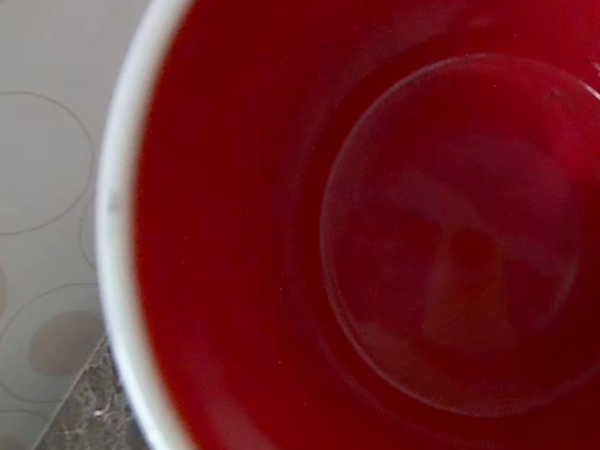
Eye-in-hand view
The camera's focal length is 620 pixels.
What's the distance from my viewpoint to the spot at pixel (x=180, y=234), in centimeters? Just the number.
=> 7.9
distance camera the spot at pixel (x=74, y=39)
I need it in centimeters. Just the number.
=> 55.8
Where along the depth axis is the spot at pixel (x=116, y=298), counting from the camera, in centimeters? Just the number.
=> 6.9
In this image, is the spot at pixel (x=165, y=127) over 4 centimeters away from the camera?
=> Yes.
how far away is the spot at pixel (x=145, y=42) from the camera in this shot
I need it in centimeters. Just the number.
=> 7.0
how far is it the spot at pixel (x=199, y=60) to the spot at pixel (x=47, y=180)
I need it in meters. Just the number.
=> 0.537
